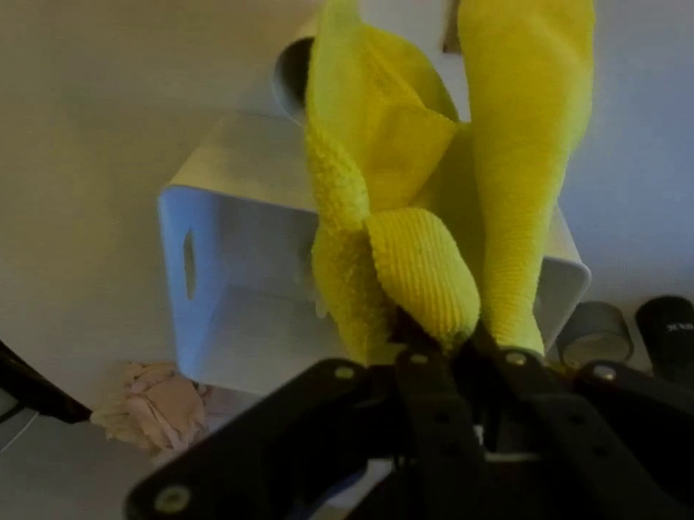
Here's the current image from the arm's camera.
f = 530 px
Which is nearer to us in this shot, the spot at pixel (1,234) or the spot at pixel (617,187)?
[A] the spot at pixel (617,187)
[B] the spot at pixel (1,234)
A
How far is the black cylinder located at (675,328) from where the picture was taken?
[A] 11.4 in
[B] 5.2 in
[C] 25.0 in
C
Which is closest to the camera between the spot at pixel (659,310) and the spot at pixel (496,324)?
[A] the spot at pixel (496,324)
[B] the spot at pixel (659,310)
A
